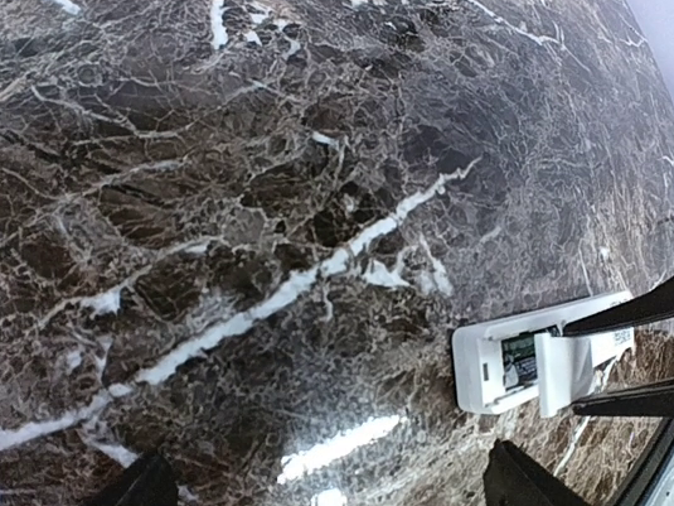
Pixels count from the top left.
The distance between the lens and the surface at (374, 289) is 0.157 meters.
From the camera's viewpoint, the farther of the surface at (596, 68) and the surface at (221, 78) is the surface at (596, 68).
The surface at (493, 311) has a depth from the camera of 0.188 meters.
